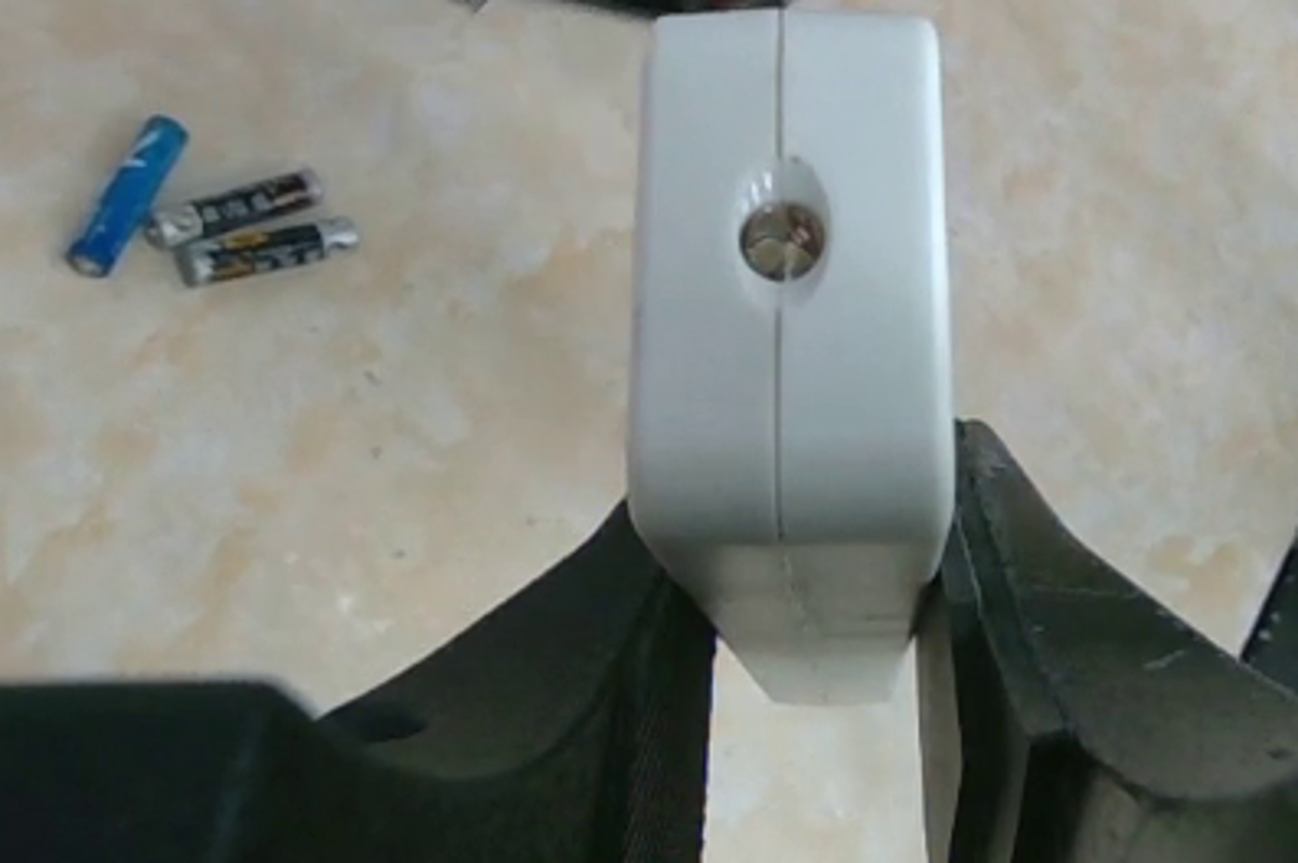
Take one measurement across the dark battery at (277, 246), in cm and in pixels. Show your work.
True size ~ 4.3 cm
Endpoints: (182, 267), (358, 229)
Size in pixels = sqrt((358 - 182)**2 + (267 - 229)**2) = 180 px
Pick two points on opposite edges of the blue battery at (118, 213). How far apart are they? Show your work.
True size ~ 4.2 cm
Endpoints: (84, 271), (173, 123)
Size in pixels = sqrt((173 - 84)**2 + (271 - 123)**2) = 173 px
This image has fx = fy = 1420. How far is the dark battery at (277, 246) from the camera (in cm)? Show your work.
Distance from the camera = focal length * true size / size in pixels = 1420 * 4.3 / 180 = 33.9 cm
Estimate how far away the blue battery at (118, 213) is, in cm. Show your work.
Distance from the camera = focal length * true size / size in pixels = 1420 * 4.2 / 173 = 34.5 cm
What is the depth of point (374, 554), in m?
0.34
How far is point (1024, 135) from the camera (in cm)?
55.1
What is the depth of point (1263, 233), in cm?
62.1
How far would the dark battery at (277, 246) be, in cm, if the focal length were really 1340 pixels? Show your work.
Distance from the camera = focal length * true size / size in pixels = 1340 * 4.3 / 180 = 32.0 cm
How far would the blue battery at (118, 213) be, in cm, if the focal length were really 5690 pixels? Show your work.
Distance from the camera = focal length * true size / size in pixels = 5690 * 4.2 / 173 = 138.1 cm
